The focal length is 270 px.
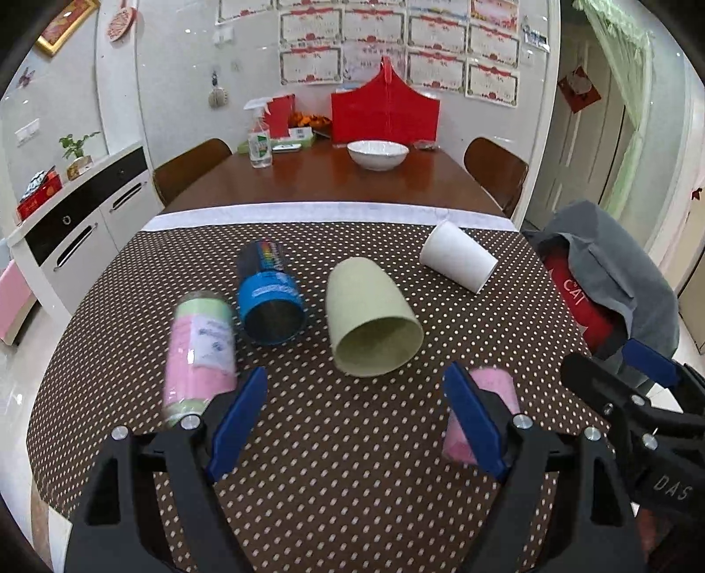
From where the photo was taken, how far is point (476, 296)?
1.077ft

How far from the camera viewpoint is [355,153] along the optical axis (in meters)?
0.64

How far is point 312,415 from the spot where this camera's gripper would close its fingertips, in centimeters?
12.3

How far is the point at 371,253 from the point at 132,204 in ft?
4.55

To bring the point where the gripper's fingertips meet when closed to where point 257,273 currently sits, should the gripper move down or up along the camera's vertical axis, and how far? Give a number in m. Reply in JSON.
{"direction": "up", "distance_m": 0.056}

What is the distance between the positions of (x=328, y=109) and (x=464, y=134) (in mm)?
634

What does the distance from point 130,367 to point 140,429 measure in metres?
0.09

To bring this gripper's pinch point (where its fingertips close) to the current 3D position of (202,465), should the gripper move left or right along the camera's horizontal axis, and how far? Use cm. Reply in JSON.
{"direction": "left", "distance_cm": 4.3}

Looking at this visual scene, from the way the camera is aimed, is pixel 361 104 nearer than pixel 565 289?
No

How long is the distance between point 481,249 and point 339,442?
27.3 centimetres

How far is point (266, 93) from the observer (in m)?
0.92

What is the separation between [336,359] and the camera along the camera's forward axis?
8.89 inches

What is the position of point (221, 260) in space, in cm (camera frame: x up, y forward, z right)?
(5.2, 37.8, -20.3)

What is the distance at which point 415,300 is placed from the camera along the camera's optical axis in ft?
1.05

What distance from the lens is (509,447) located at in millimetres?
62

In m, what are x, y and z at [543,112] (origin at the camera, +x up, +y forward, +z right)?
(0.917, 0.877, 0.951)

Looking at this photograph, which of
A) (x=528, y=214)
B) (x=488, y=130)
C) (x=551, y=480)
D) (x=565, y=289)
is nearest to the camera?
(x=551, y=480)

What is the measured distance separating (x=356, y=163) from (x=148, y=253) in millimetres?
576

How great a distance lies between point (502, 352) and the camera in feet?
0.88

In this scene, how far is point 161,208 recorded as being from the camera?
1.24 m

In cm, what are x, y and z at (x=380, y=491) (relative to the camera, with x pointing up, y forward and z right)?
(-15.6, 17.4, 2.0)

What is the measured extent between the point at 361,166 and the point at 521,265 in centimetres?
48.7

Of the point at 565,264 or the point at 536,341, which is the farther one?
the point at 565,264

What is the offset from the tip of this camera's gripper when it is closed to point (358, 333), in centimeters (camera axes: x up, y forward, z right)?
(-0.3, 13.3, 0.4)

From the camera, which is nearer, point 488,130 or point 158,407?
point 158,407

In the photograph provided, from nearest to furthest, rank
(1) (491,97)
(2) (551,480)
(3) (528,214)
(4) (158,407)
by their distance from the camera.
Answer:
(2) (551,480), (4) (158,407), (1) (491,97), (3) (528,214)

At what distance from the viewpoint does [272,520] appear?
5.96 inches
